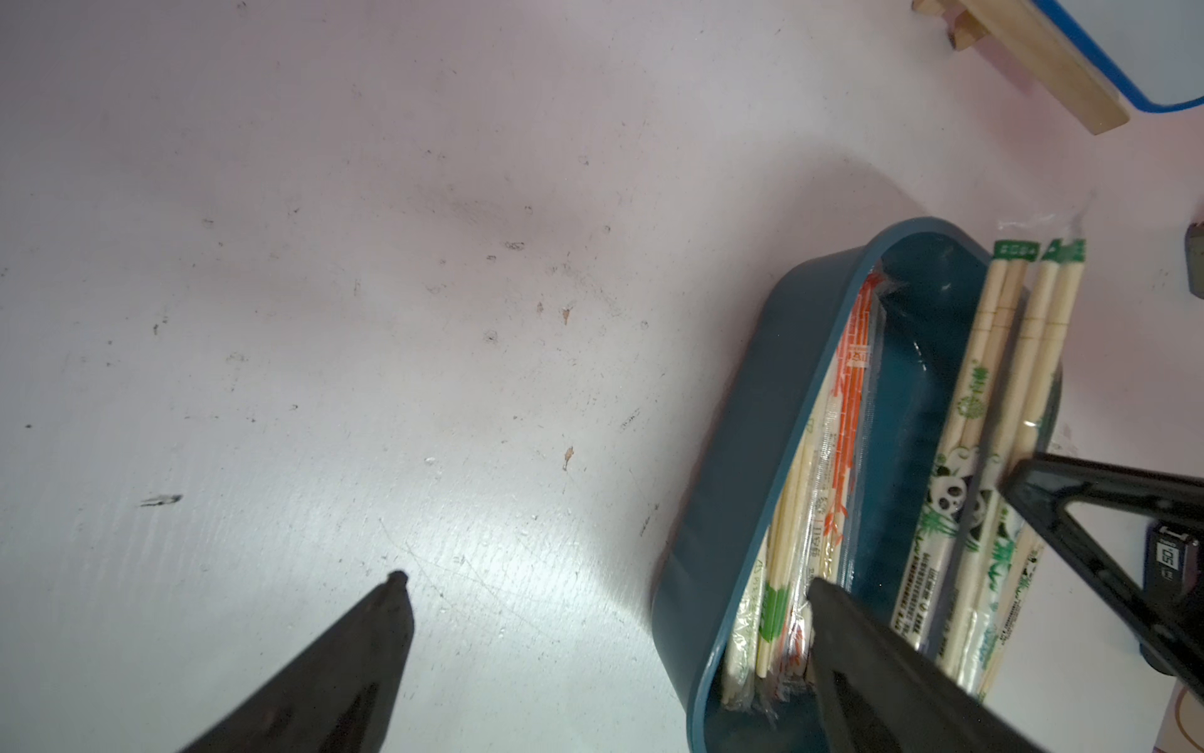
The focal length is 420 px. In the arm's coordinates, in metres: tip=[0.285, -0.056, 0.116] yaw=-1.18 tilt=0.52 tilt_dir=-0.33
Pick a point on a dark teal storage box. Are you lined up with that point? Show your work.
Dark teal storage box: at (930, 257)
Going straight down, the gripper lands at: (523, 469)
Error right in the picture: about 0.182 m
Error up in the picture: about 0.092 m
Picture right, in the arm's axes = (cos(yaw), sin(yaw)) = (cos(-1.18), sin(-1.18)) = (0.381, -0.925)
Picture up, in the arm's axes = (-sin(yaw), cos(yaw)) = (0.925, 0.381)
Move = error right * picture right + error up * picture up = 0.182 * (0.381, -0.925) + 0.092 * (0.925, 0.381) = (0.154, -0.133) m
New position = tip + move = (0.285, -0.056) + (0.154, -0.133) = (0.439, -0.189) m
Length of the move = sqrt(0.154^2 + (-0.133)^2) = 0.203 m
Lined up (within 0.02 m)? 0.203 >= 0.02, so no
